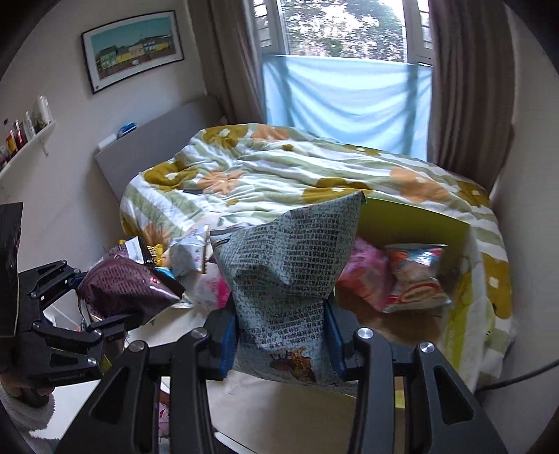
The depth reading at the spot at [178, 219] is 927 mm.
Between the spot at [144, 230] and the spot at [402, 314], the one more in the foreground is the spot at [402, 314].
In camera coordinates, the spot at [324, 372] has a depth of 82 mm.
